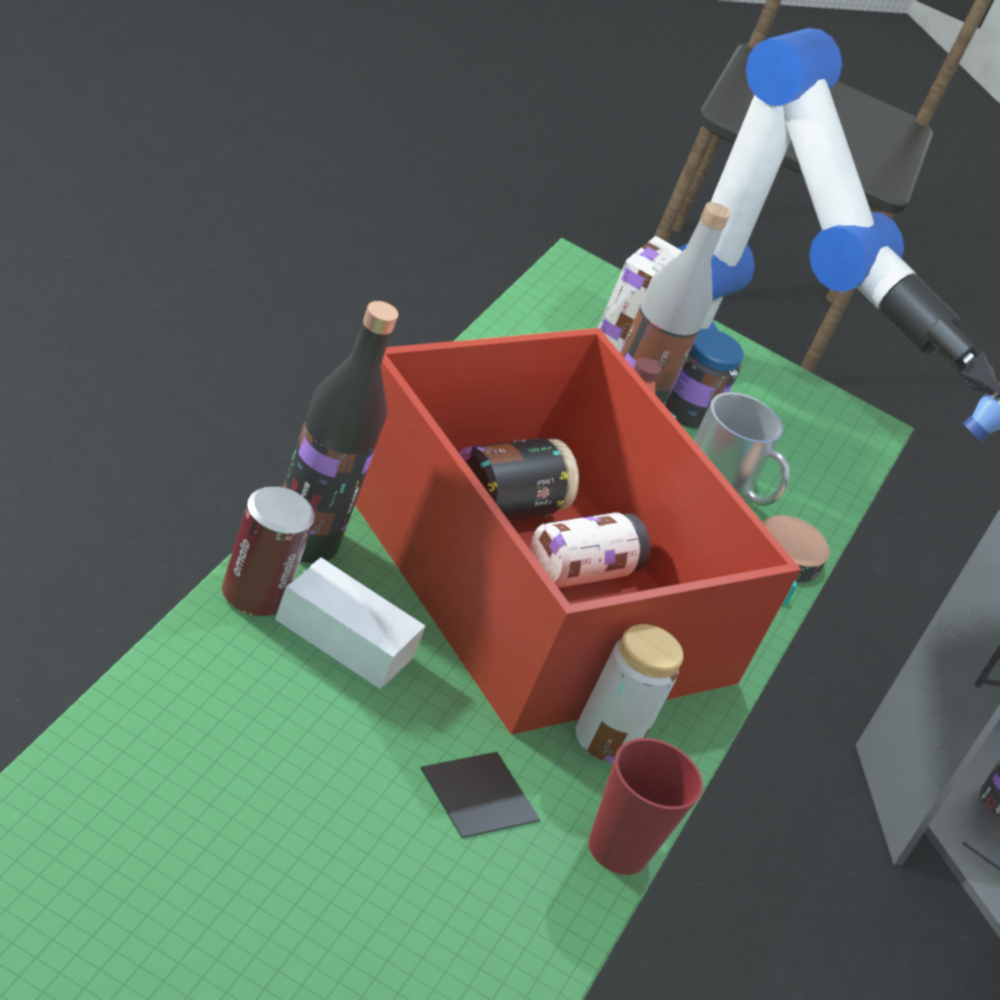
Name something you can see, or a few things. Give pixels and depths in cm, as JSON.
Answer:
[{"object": "jar", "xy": [629, 691], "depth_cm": 203.0}]

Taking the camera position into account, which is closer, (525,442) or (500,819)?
(500,819)

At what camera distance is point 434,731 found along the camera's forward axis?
6.737 ft

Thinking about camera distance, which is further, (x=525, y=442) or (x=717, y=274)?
(x=717, y=274)

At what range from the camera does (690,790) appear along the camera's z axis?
1.965 meters

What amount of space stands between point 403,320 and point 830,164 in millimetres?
1671

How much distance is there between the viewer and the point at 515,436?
2421 millimetres

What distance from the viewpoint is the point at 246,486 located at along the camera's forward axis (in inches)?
138.64

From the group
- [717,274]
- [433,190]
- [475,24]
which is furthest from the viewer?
[475,24]

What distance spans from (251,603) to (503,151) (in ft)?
8.999

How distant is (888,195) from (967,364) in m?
1.718

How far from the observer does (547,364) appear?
235.9cm

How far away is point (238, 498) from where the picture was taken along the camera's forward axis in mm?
3492

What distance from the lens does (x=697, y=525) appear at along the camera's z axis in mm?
2263

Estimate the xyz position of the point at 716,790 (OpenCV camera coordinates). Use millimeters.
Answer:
(341, 458, 3322)

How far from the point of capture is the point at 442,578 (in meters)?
2.151

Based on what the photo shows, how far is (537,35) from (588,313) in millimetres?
2601

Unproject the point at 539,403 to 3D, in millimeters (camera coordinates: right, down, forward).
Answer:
(45, -110, 2401)
